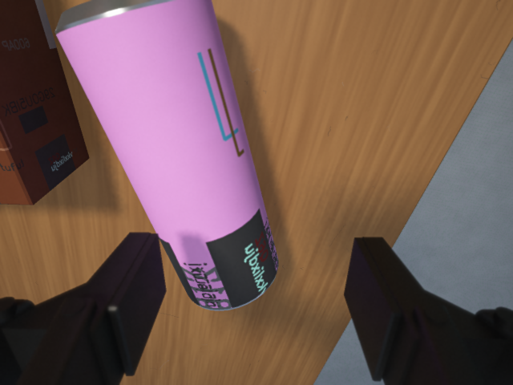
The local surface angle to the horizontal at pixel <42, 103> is 90°.
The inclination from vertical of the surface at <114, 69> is 85°.
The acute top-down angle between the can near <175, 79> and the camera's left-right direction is 77°.
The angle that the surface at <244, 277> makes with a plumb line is 60°.
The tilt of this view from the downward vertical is 32°.
